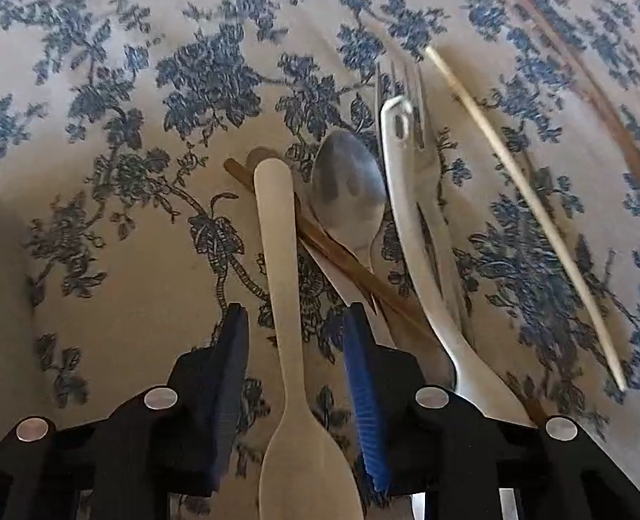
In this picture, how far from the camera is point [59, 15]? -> 19.4 cm
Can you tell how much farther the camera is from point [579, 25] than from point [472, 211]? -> 6.4 cm
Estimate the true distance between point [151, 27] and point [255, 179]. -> 11.9 cm
